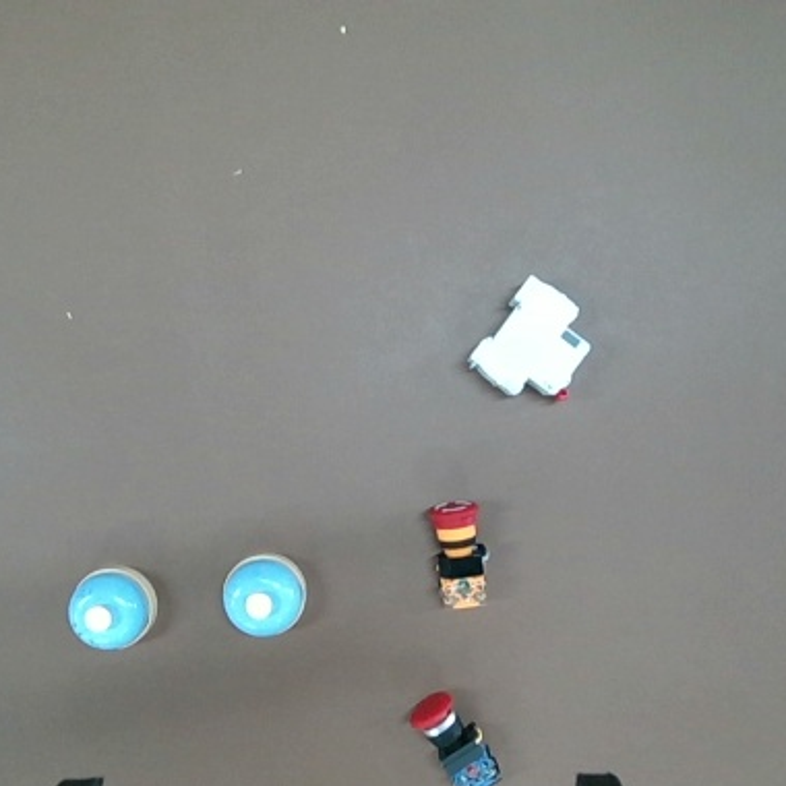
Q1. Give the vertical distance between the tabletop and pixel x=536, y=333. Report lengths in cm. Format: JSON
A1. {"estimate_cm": 3.3}

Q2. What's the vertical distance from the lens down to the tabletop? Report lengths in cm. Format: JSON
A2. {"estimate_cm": 61.5}

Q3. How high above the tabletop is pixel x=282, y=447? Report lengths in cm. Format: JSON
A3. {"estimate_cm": 0.0}

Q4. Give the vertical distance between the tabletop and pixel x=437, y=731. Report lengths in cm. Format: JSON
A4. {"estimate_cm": 2.9}

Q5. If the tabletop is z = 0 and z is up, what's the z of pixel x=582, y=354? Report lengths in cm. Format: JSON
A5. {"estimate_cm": 3.3}

